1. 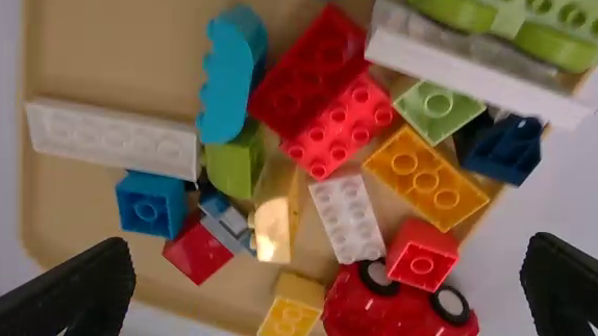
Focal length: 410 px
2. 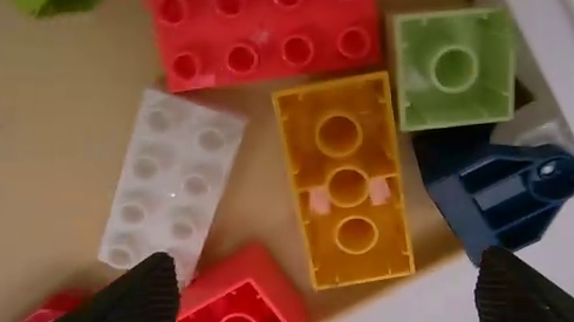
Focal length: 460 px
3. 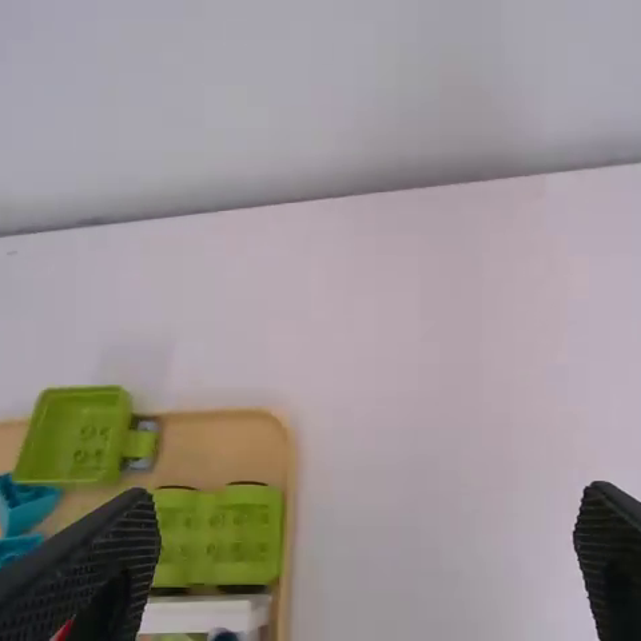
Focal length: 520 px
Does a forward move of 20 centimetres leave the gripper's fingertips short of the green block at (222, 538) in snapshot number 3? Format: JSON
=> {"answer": false}
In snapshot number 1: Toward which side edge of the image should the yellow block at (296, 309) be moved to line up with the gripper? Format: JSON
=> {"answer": "right"}
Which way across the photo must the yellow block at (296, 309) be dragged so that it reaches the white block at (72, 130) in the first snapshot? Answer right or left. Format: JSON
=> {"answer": "left"}
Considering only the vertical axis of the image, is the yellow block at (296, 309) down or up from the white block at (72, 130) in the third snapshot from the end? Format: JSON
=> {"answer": "down"}
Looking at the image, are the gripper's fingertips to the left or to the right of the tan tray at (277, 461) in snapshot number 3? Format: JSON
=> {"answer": "right"}
